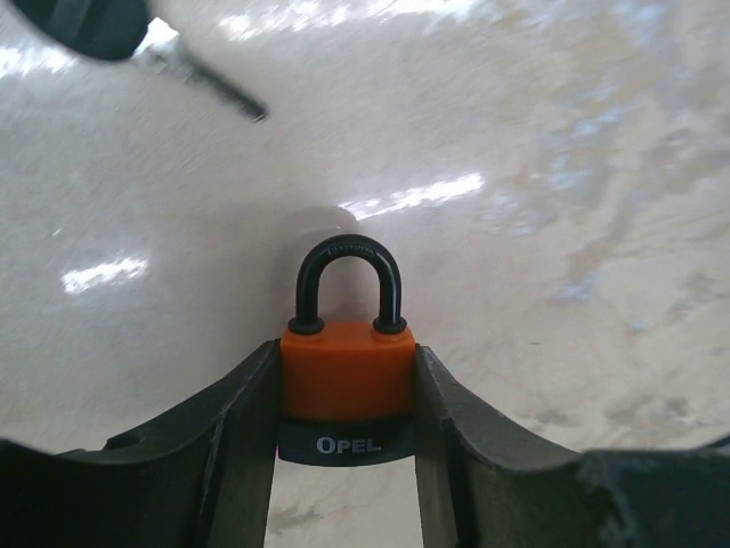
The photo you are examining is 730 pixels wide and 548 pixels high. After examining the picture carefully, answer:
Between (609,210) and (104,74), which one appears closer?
(104,74)

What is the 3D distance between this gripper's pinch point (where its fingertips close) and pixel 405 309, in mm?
32

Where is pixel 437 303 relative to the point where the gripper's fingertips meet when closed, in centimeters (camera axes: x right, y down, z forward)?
(3.3, -1.5, 2.4)

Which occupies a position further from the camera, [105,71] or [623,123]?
[623,123]

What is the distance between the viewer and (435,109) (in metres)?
0.144

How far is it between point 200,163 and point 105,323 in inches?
2.33

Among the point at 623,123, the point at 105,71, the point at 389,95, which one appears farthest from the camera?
the point at 623,123

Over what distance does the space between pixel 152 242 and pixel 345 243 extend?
0.059 meters

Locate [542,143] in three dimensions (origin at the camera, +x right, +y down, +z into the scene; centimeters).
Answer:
(6.1, -4.8, 15.9)

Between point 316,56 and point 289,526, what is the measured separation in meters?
0.188

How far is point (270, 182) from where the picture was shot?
0.138 m

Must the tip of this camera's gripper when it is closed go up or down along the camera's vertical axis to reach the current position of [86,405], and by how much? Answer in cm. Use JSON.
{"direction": "down", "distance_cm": 1.9}

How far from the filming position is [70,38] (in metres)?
0.106

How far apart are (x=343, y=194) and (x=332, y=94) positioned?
0.101 ft

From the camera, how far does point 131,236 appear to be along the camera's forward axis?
0.433 ft

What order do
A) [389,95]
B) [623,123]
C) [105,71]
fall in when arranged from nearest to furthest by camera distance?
1. [105,71]
2. [389,95]
3. [623,123]

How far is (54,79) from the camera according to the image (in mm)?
113

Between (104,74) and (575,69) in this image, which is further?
(575,69)

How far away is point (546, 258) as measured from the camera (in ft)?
0.589

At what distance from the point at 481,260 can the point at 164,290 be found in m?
0.113

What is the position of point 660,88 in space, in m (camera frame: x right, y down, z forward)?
(0.108, -0.071, 0.165)

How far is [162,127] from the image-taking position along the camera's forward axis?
0.124 m

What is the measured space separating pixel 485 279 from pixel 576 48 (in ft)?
0.282

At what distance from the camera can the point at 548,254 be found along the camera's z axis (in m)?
0.179

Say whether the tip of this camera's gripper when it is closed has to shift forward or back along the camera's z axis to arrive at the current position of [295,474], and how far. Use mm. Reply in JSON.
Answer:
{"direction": "forward", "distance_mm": 36}

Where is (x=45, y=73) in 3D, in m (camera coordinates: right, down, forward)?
(-0.083, -0.052, 0.112)

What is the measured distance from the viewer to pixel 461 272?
17.0 centimetres
